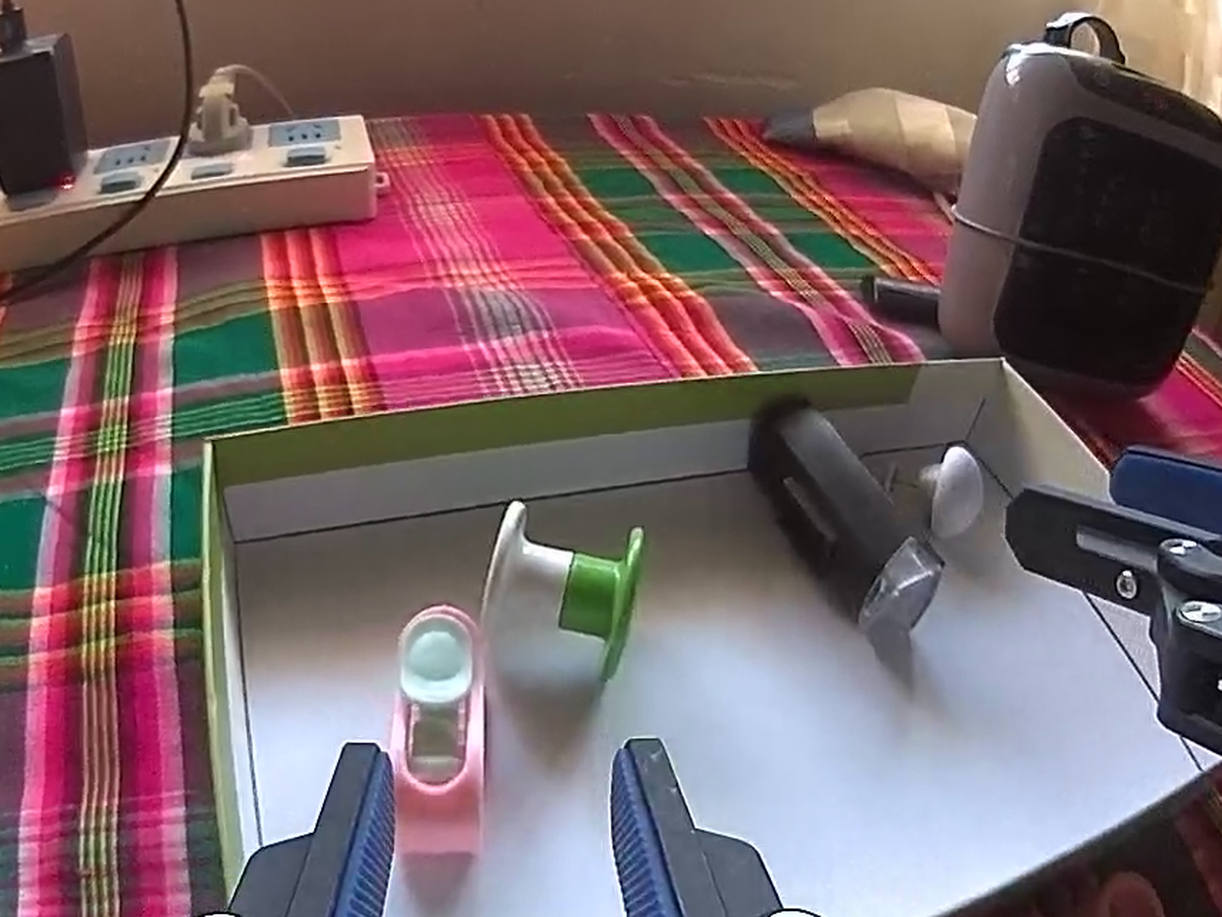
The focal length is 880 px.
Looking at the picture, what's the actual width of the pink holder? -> 1.7 cm.
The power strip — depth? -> 34.0 cm.
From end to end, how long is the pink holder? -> 5.0 cm.
